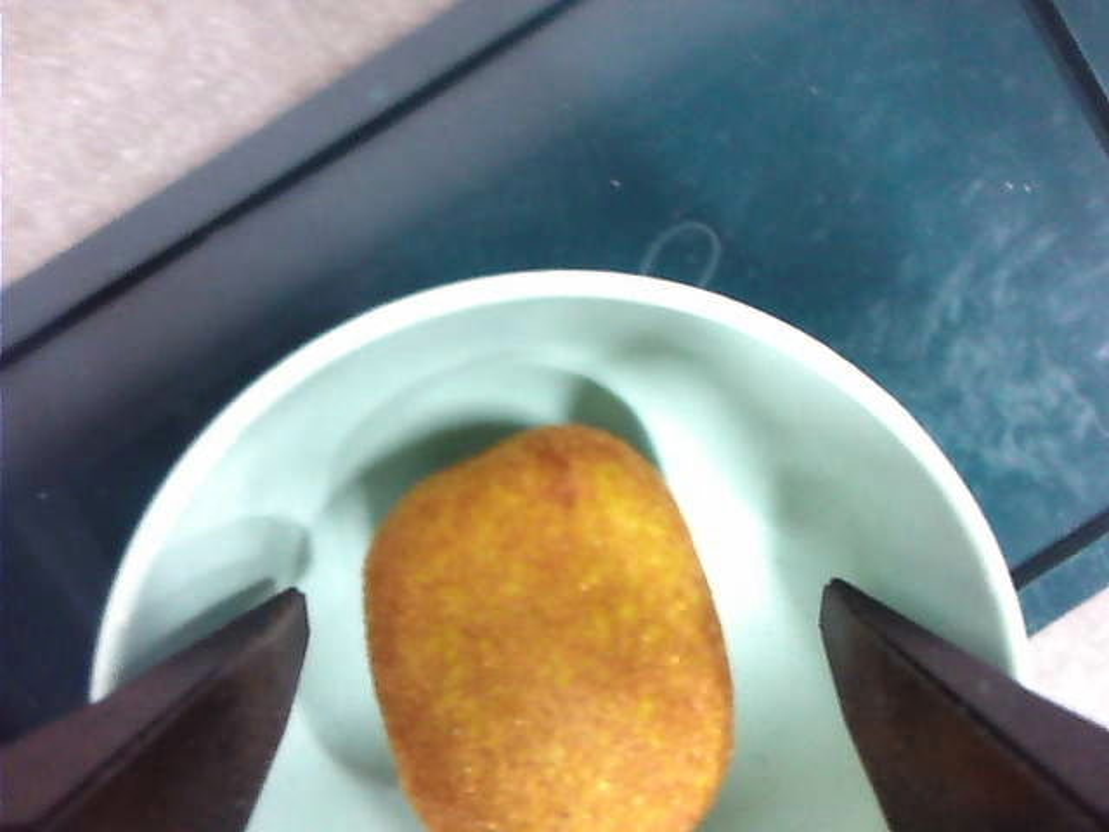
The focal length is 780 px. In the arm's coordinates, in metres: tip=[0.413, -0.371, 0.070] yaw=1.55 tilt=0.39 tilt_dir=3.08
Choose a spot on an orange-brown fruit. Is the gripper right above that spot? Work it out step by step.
Orange-brown fruit: pixel (546, 643)
Spot straight below the gripper: (573, 605)
Offset right in the image ≈ -0.004 m
Offset up in the image ≈ -0.002 m
Image right, in the arm's axes = (cos(yaw), sin(yaw)) = (cos(1.55), sin(1.55)) = (0.021, 1.000)
Image up, in the arm's axes = (-sin(yaw), cos(yaw)) = (-1.000, 0.021)
Move = offset right × image right + offset up × image up = -0.004 × (0.021, 1.000) + (-0.002) × (-1.000, 0.021) = (0.002, -0.004) m
Goal = tip + move = (0.413, -0.371) + (0.002, -0.004) = (0.415, -0.375) m
Length of the move = √(0.002² + (-0.004)²) = 0.004 m
Lined up (within 0.02 m)? 0.004 < 0.02, so yes
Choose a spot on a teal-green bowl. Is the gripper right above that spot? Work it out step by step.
Teal-green bowl: pixel (832, 470)
Spot straight below the gripper: (573, 605)
Offset right in the image ≈ 0.041 m
Offset up in the image ≈ 0.022 m
Image right, in the arm's axes = (cos(yaw), sin(yaw)) = (cos(1.55), sin(1.55)) = (0.021, 1.000)
Image up, in the arm's axes = (-sin(yaw), cos(yaw)) = (-1.000, 0.021)
Move = offset right × image right + offset up × image up = 0.041 × (0.021, 1.000) + 0.022 × (-1.000, 0.021) = (-0.021, 0.041) m
Goal = tip + move = (0.413, -0.371) + (-0.021, 0.041) = (0.392, -0.330) m
Length of the move = √((-0.021)² + 0.041²) = 0.046 m
Lined up (within 0.02 m)? 0.046 ≥ 0.02, so no
